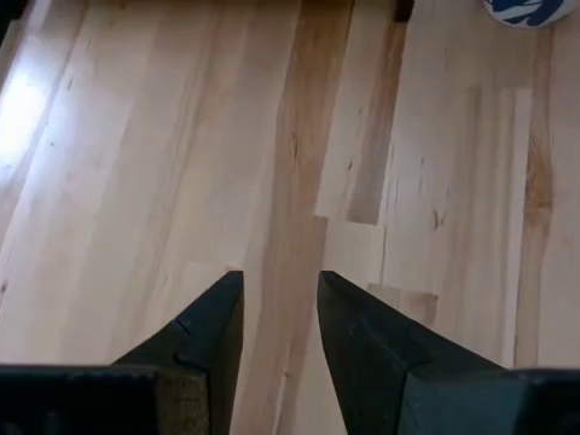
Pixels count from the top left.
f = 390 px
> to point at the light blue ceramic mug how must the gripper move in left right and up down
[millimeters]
186 mm right, 97 mm up
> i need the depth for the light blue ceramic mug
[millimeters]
272 mm
